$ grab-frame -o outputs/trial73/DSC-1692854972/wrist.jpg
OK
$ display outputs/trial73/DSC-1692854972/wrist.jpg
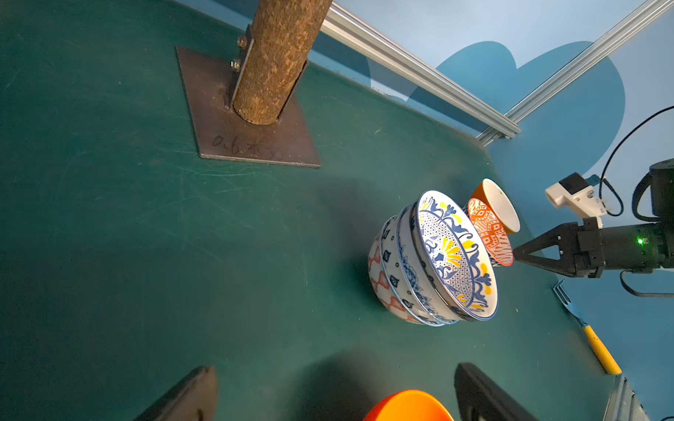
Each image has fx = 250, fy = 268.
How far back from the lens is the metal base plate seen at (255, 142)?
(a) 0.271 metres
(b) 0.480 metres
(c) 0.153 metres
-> a
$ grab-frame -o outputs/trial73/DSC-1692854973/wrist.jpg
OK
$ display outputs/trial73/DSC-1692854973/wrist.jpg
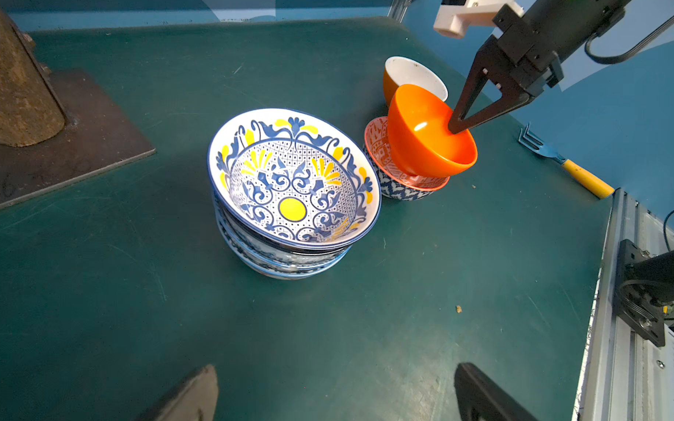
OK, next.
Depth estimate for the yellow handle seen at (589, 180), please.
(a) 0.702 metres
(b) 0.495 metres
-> b
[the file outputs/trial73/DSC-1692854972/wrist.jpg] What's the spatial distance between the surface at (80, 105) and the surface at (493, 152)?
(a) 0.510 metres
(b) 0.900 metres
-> b
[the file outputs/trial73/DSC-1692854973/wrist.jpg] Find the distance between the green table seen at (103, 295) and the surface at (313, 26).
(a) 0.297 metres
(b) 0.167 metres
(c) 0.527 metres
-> c
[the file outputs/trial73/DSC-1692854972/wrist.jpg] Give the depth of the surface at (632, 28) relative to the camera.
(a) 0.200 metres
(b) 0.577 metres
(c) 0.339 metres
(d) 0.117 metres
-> b
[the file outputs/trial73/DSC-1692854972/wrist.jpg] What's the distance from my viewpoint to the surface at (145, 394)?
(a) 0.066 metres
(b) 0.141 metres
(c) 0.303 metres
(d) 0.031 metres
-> b
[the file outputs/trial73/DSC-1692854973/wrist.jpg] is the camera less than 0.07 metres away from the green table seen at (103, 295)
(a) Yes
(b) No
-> b
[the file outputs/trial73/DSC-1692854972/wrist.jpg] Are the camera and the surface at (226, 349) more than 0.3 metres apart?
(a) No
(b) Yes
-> a
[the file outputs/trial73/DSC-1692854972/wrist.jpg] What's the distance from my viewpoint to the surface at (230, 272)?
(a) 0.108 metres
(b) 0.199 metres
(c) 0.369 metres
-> b
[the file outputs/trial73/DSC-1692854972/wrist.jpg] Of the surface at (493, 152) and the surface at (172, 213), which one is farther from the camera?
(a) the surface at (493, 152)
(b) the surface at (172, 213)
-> a
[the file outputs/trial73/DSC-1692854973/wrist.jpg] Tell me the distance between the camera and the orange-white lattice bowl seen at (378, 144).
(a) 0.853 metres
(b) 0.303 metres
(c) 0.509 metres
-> b
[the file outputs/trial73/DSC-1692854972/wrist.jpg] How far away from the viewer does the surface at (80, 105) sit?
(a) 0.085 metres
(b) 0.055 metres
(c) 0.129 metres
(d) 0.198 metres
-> d
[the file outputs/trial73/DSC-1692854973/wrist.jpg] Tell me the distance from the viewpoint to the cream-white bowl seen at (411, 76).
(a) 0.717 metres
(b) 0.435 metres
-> b
